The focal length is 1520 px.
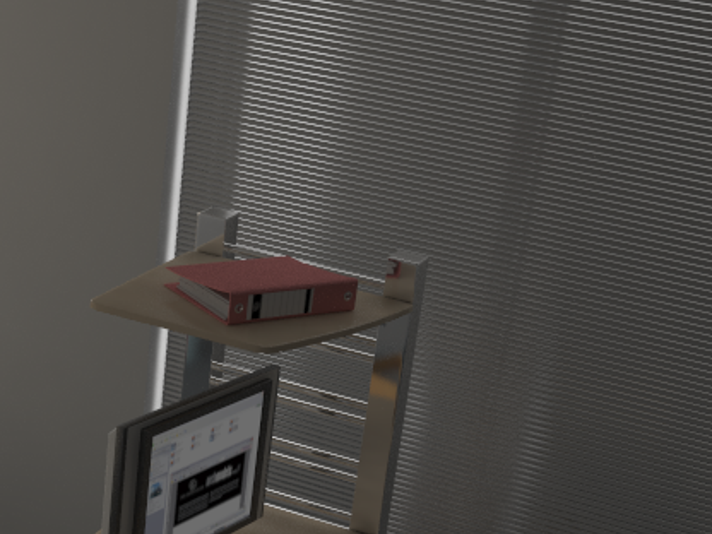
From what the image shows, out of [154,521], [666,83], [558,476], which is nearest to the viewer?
[154,521]

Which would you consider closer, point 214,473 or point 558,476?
point 214,473

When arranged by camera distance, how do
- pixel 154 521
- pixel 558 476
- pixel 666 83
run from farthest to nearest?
pixel 558 476, pixel 666 83, pixel 154 521

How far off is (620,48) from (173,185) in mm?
1390

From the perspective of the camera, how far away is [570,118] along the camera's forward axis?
4.09 metres

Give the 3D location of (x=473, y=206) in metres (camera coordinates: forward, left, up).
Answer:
(4.24, -0.32, 0.17)

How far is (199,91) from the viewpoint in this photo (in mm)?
4464

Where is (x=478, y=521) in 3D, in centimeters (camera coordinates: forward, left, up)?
(447, -36, -75)

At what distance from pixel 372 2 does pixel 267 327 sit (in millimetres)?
1429

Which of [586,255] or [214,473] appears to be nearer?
[214,473]

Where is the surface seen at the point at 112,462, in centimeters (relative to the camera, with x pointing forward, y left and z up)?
(297, 48, -39)

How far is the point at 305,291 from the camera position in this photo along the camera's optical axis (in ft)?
10.4

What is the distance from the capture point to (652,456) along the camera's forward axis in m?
4.22

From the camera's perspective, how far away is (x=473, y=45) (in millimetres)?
4142

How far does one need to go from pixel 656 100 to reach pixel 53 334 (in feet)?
6.55

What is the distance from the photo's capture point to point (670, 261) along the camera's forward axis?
13.4ft

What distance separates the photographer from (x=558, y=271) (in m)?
4.20

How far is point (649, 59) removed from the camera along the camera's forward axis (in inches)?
157

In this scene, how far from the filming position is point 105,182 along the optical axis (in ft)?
15.0

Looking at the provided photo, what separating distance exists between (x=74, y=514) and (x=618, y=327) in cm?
191

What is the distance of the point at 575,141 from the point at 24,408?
78.6 inches

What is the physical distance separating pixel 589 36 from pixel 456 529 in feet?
4.88

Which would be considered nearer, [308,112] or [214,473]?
[214,473]
